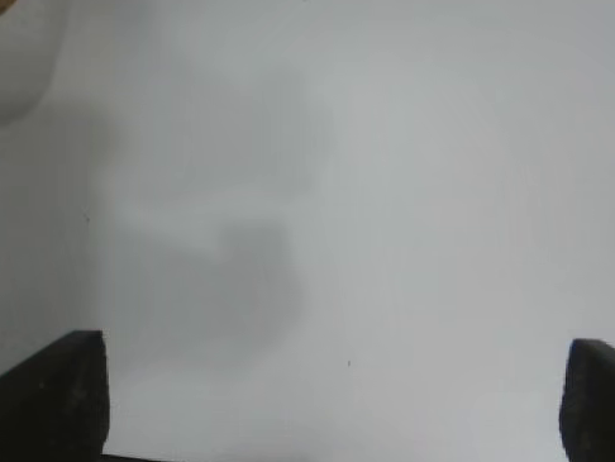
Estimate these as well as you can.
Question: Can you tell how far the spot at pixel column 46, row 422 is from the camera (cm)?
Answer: 10.0

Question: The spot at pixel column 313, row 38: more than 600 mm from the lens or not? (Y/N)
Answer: N

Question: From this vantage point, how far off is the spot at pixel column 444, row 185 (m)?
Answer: 0.289

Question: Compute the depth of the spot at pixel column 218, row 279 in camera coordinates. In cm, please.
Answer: 29.5

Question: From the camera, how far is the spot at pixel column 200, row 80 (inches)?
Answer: 11.7

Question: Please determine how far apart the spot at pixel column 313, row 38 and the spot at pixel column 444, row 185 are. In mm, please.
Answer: 90

